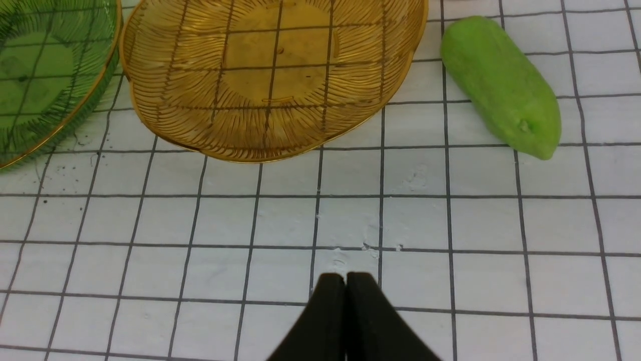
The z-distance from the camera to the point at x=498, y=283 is 302 millimeters.
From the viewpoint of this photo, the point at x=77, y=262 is 357 millimeters away.
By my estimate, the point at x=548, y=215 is 314 millimeters from the camera.
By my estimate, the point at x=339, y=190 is 345 millimeters from the camera.
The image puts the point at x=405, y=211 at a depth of 330 millimeters.
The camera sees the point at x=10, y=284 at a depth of 359 millimeters.
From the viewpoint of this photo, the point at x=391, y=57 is 369 millimeters away.
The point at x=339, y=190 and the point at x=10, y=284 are 270 millimeters apart.
